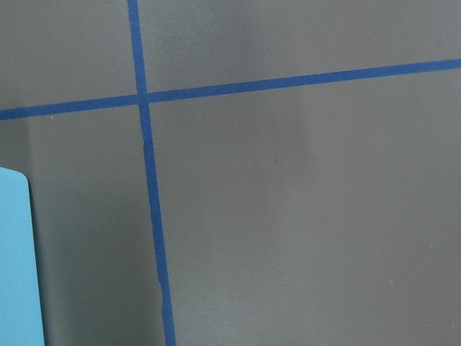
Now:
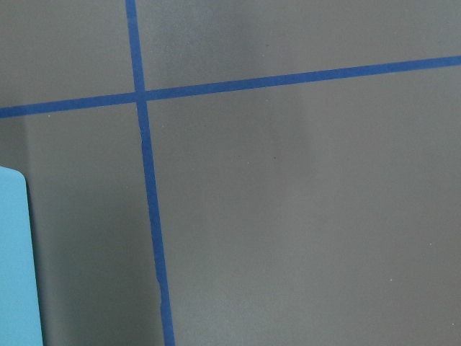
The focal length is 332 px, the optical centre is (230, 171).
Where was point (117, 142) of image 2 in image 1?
[119, 143]
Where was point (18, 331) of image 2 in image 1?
[20, 332]
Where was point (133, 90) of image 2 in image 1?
[135, 92]
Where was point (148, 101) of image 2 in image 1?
[150, 104]
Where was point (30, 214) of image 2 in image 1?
[32, 215]
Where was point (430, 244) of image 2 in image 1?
[430, 246]
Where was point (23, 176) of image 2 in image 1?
[25, 177]
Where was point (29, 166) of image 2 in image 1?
[31, 168]
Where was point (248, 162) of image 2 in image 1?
[249, 164]
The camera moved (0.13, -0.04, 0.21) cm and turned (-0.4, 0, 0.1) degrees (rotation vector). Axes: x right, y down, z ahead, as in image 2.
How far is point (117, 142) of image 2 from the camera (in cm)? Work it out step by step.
Match in image 1: (119, 143)
Lens distortion: small
Corrected for the turn = (119, 143) rotated by (0.4, 0, -0.1) degrees = (119, 141)
Parallax in x = 119 - 117 = 2 px, too small to triangulate
Depth by eye ≈ 33.2 cm
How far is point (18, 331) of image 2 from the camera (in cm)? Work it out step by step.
Match in image 1: (20, 332)
Lens distortion: small
Corrected for the turn = (20, 332) rotated by (0.4, 0, -0.1) degrees = (21, 330)
Parallax in x = 21 - 18 = 3 px, too small to triangulate
Depth by eye ≈ 27.5 cm
